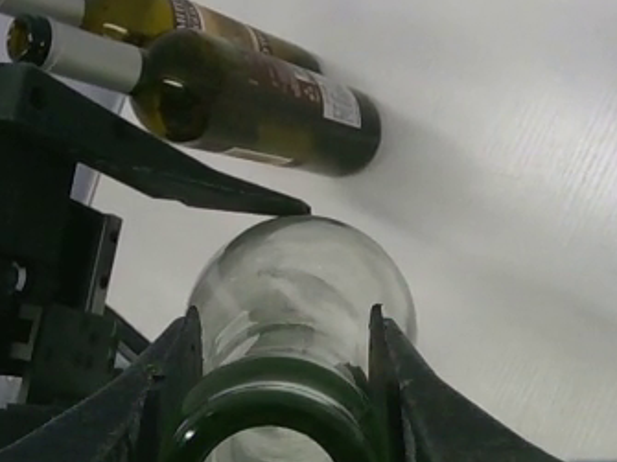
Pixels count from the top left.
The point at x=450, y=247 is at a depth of 533 millimeters.
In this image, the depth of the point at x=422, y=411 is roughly 107 millimeters.
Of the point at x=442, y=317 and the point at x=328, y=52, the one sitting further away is the point at x=328, y=52.
